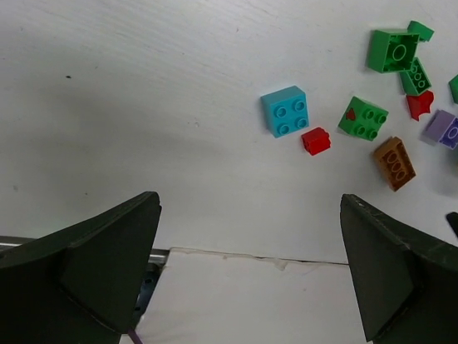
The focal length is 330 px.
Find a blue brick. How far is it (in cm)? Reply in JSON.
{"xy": [283, 106], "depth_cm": 25.8}
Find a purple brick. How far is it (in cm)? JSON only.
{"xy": [447, 129], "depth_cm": 33.6}
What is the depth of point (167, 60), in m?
0.230
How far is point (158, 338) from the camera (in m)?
0.378
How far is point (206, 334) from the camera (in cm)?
40.5
